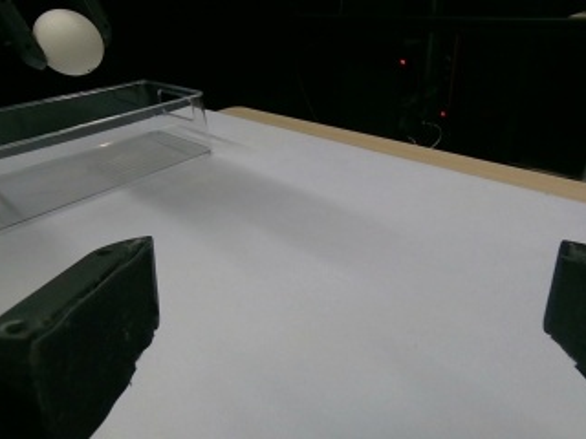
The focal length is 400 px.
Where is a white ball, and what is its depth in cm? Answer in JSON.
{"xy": [66, 33], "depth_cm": 24.8}
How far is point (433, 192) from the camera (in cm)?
39.4
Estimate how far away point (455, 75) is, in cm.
164.9
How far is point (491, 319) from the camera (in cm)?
24.8
